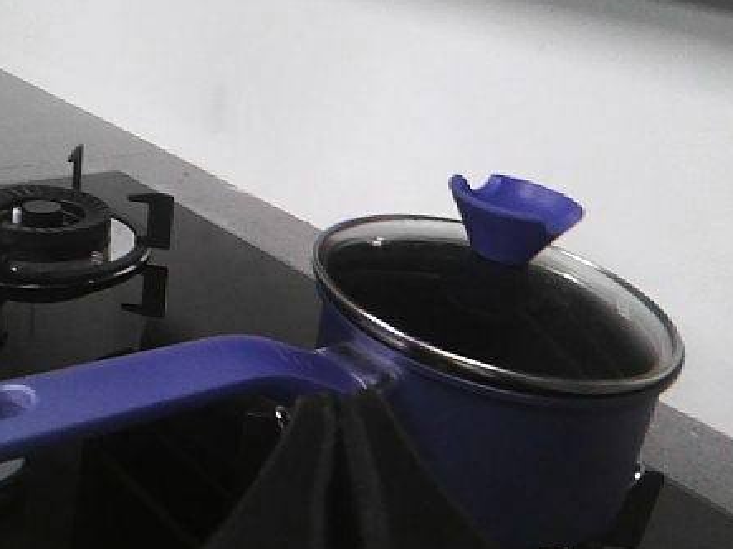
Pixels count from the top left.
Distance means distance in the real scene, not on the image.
Between point <366, 301> and point <565, 437>, the distance is 96 mm.
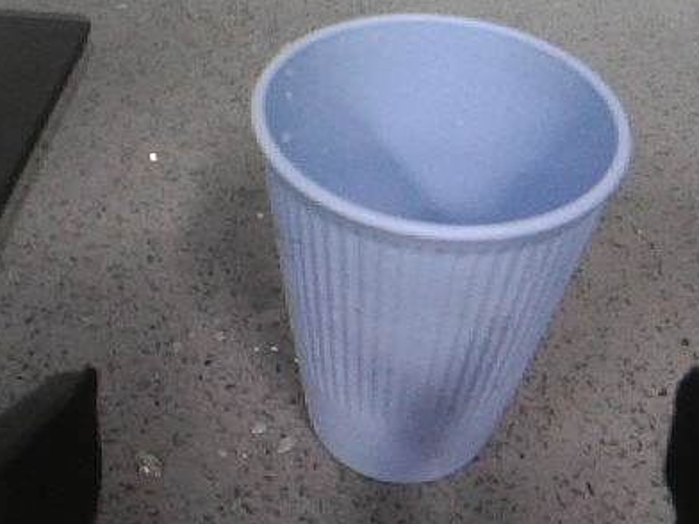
Between point <277, 369> and point <377, 225>, the distance is 117 mm.
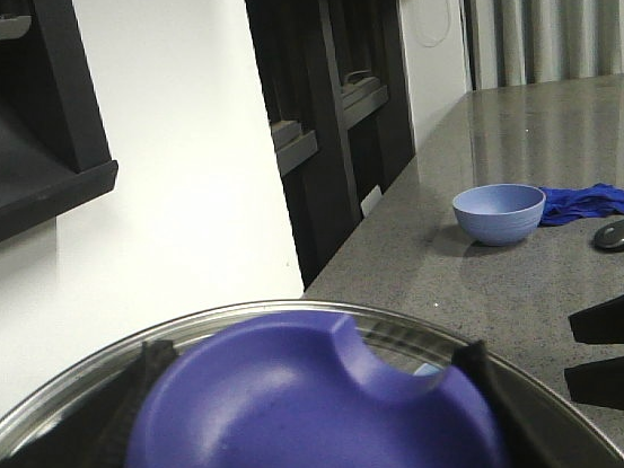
Between point <12, 466> and point <609, 204>, the distance is 1047 mm.
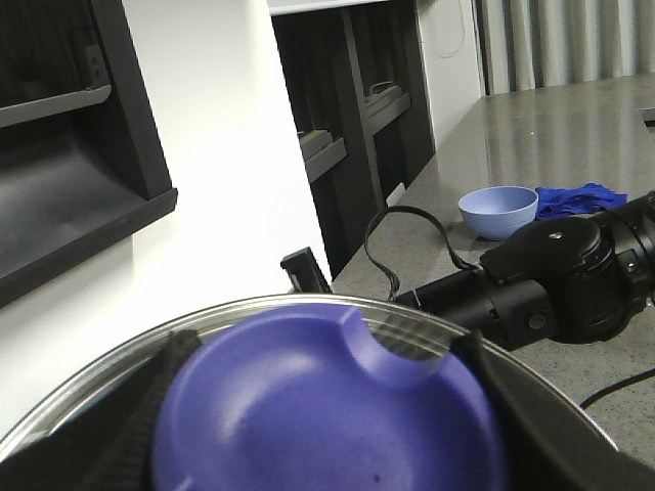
Between point <179, 362> and point <469, 391>, the distance is 56 mm.
